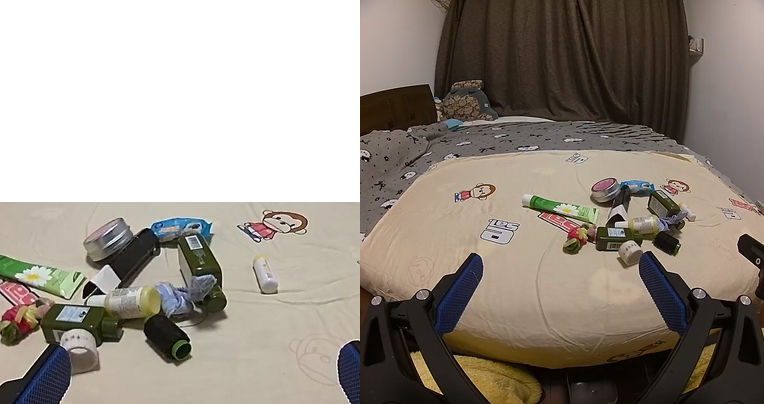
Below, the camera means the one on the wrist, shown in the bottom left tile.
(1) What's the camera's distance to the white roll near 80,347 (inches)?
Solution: About 10.2 inches.
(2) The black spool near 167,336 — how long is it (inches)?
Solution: I make the black spool near 167,336 about 2.0 inches.
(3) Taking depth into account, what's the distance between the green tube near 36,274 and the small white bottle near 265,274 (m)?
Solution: 0.288 meters or so.
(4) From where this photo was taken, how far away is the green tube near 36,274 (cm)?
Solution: Maybe 38.9 centimeters.
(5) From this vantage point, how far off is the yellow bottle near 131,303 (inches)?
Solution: 12.3 inches.
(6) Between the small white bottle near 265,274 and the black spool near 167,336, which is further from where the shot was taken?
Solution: the small white bottle
